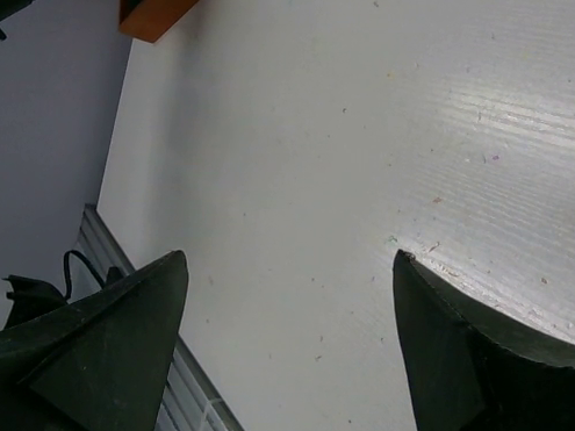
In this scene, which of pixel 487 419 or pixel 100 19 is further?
pixel 100 19

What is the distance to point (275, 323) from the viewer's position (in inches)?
14.64

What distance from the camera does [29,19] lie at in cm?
65.1

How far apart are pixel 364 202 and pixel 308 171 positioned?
0.065 meters

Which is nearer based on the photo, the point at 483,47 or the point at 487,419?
the point at 487,419

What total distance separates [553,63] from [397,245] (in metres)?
0.130

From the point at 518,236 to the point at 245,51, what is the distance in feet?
1.032

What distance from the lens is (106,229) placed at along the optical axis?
0.720 m

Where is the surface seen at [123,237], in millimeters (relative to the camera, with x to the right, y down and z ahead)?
(-233, 31, 658)

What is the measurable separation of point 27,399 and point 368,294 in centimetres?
25.0

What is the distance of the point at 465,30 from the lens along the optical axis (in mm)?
255

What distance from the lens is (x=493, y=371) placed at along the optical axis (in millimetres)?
67

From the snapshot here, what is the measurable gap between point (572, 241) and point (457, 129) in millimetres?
86

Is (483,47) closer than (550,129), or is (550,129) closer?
(550,129)

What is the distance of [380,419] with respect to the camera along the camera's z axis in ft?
0.929

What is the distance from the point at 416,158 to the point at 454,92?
44mm

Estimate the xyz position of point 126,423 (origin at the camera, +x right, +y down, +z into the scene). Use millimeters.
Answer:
(-35, 46, 101)

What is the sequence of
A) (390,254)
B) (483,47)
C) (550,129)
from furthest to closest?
(390,254)
(483,47)
(550,129)

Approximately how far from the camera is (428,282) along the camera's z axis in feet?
0.364

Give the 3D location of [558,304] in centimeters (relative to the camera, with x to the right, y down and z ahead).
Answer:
(12.6, 4.2, 20.7)

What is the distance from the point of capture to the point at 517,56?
0.753ft

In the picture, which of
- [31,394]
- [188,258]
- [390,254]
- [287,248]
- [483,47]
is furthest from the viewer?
[188,258]

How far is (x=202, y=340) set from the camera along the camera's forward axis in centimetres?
46.3
